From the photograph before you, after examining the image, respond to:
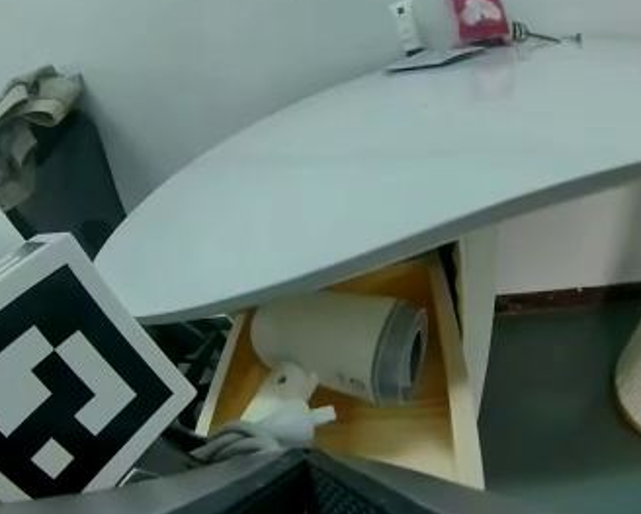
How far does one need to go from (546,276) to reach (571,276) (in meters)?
0.082

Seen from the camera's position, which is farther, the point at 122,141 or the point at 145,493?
the point at 122,141

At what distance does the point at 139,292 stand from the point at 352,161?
0.504 ft

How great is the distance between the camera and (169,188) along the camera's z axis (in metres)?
0.395

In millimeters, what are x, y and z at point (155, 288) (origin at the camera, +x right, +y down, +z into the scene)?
(-95, 16, 155)

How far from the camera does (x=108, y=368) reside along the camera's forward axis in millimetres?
65

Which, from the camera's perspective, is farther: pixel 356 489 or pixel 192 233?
pixel 192 233

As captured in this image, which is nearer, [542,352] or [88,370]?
[88,370]

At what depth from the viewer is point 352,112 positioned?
30.8 centimetres

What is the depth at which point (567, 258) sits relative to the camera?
27.38 inches

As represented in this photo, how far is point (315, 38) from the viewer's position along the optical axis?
0.537 meters

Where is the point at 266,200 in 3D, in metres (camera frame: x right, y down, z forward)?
(-0.034, -0.037, 0.189)

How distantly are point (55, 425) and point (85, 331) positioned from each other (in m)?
0.026

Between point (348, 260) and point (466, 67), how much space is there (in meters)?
0.381

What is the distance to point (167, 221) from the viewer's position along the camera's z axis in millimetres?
255

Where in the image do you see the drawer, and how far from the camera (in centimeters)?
(460, 380), 17.6 centimeters

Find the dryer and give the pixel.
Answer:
(342, 346)

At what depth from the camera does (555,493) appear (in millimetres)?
440

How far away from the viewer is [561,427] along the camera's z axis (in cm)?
55.0
